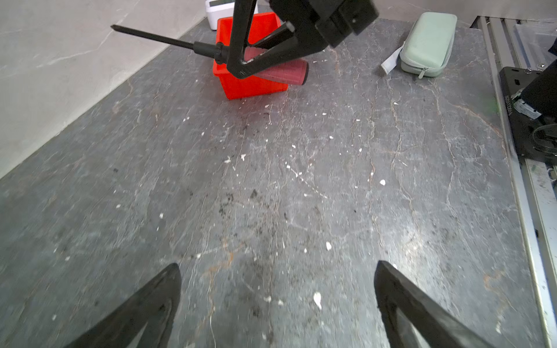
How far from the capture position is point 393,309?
3.24 inches

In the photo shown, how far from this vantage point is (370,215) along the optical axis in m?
0.24

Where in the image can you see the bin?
(250, 87)

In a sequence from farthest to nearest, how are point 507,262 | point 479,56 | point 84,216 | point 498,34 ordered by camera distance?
point 498,34
point 479,56
point 84,216
point 507,262

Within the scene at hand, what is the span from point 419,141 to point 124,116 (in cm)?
53.9

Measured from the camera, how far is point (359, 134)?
12.39 inches

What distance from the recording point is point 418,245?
0.728 ft

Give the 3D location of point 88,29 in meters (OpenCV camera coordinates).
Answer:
(-0.387, -0.263, 0.395)

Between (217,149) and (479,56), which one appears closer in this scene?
(217,149)

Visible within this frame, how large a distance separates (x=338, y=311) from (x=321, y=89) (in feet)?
1.11

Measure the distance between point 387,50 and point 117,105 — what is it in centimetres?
60.2

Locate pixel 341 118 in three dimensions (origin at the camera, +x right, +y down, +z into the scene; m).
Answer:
(0.110, -0.079, 0.337)

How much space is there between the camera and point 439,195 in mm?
251

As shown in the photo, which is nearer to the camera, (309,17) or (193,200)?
(309,17)

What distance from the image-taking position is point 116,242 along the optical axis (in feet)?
0.82

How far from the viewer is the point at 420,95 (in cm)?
35.1

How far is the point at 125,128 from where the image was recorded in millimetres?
371

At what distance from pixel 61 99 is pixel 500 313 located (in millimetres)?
712
